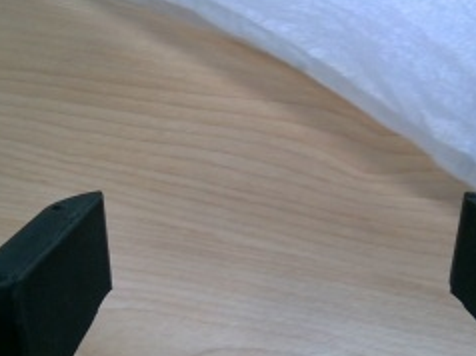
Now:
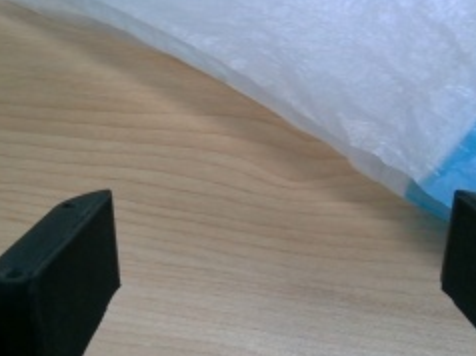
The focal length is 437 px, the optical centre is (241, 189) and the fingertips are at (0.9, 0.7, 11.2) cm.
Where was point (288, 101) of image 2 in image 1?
[371, 93]
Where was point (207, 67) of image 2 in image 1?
[284, 53]
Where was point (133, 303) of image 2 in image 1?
[213, 283]
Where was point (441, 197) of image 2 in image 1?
out of view
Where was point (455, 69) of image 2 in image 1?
out of view
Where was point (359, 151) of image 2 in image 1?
[445, 148]
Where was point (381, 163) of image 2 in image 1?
[471, 162]
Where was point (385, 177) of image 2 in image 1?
[472, 176]
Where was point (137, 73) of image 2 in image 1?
[199, 54]
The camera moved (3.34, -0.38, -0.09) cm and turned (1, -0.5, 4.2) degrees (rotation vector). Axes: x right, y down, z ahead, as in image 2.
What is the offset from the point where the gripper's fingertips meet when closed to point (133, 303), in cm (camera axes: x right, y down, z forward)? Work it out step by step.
Same point in image 1: (213, 283)
Lens distortion: small
Without the rotation = (213, 283) rotated by (-1, 0.5, -4.2) degrees = (224, 293)
Disparity in x = 224 - 133 = 91 px
Pixels from centre = 224 - 241 = -17 px
Depth = (focal length × move right - pixels from centre × move ahead) / disparity = (437 × 3.34 - (-17) × (-0.09)) / 91 = (1459.58 - 1.53) / 91 = 1458.05 / 91 = 16.0 cm
Right of the camera = (x - centre x) × depth / focal length = (133 - 241) × 16.0 / 437 = -4.0 cm
Down from the camera = (y - centre y) × depth / focal length = (303 - 189) × 16.0 / 437 = 4.2 cm
Offset = (right, down, depth) - fingertips = (-4.0, 4.2, 16.0) - (0.9, 0.7, 11.2) = (-4.9, 3.5, 4.8) cm
Between the fingers? no
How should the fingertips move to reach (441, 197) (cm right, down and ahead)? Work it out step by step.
Same point in image 1: out of view, so can't triangulate
Depth by eye ≈ 15.1 cm
Right of the camera = (x - centre x) × depth / focal length = (441 - 241) × 15.1 / 437 = 6.9 cm
Down from the camera = (y - centre y) × depth / focal length = (197 - 189) × 15.1 / 437 = 0.3 cm
Offset = (right, down, depth) - fingertips = (6.9, 0.3, 15.1) - (0.9, 0.7, 11.2) = (6.0, -0.4, 3.9) cm
Between the fingers? no
